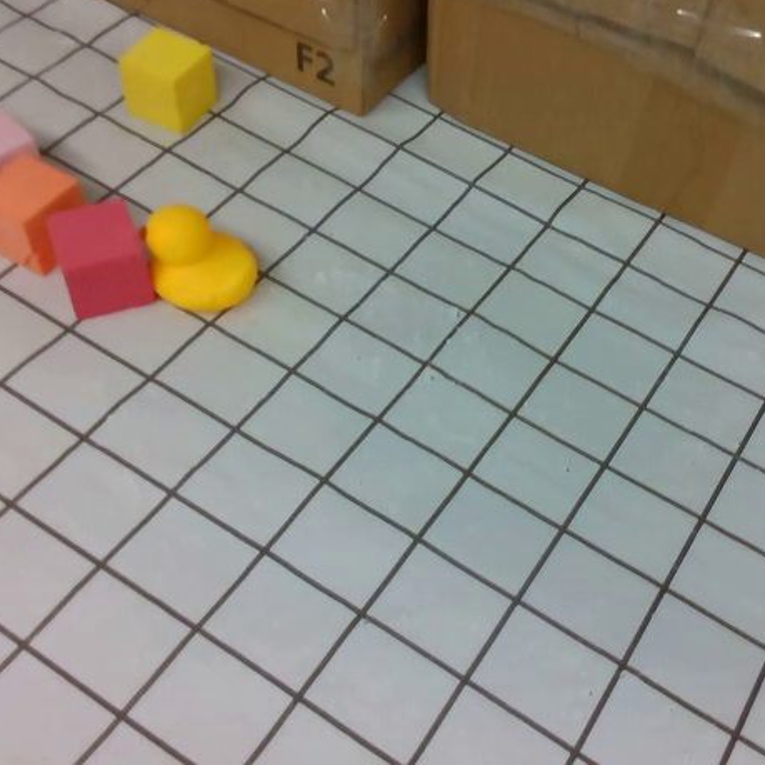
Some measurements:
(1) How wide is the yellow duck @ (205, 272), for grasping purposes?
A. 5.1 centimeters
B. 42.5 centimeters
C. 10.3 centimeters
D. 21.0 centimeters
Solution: A
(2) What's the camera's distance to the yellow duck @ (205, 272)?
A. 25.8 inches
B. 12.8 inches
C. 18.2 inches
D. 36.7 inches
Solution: C
